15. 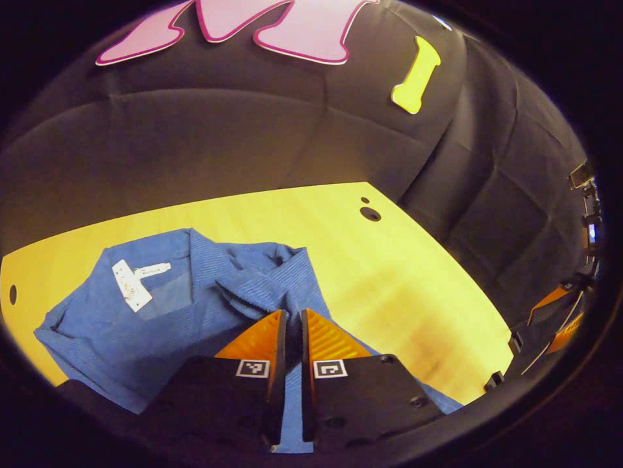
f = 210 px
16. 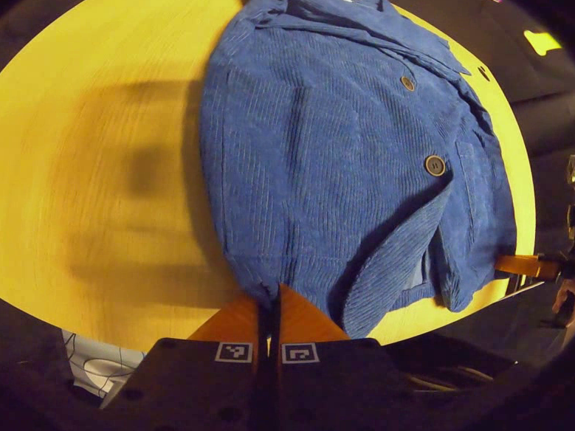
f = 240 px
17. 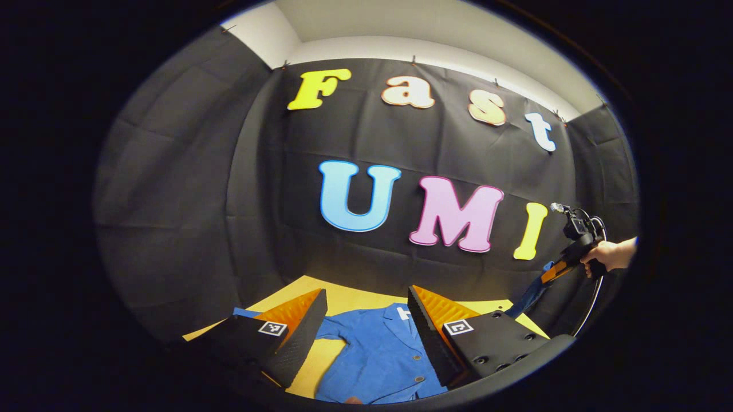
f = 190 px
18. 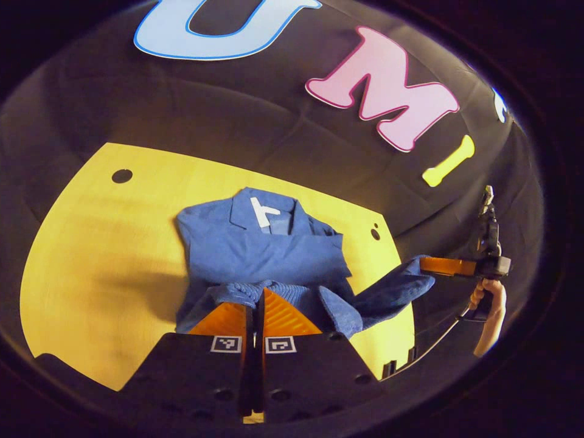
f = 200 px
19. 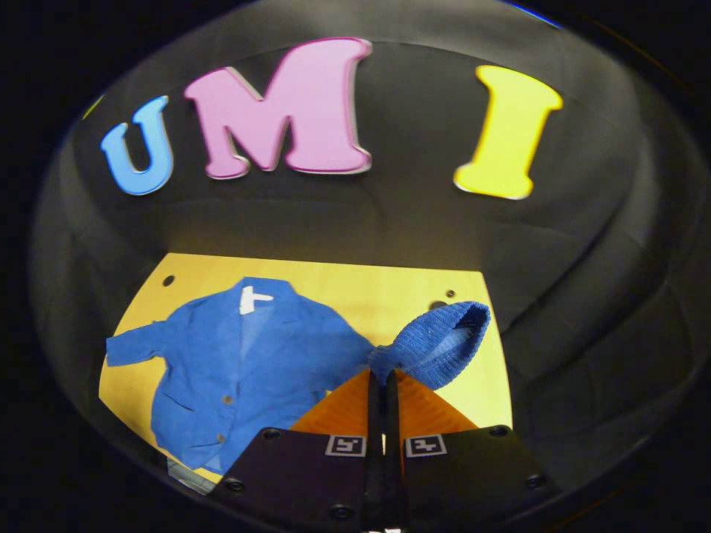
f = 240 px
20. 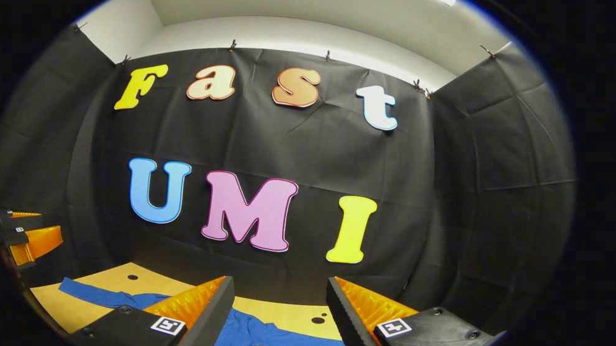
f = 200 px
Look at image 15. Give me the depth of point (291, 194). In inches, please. I'd estimate 16.2 inches.
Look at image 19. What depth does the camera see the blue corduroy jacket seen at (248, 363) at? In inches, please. 16.8 inches or so.
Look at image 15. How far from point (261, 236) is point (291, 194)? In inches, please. ~5.7 inches
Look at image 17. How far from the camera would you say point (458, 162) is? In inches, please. About 24.4 inches from the camera.
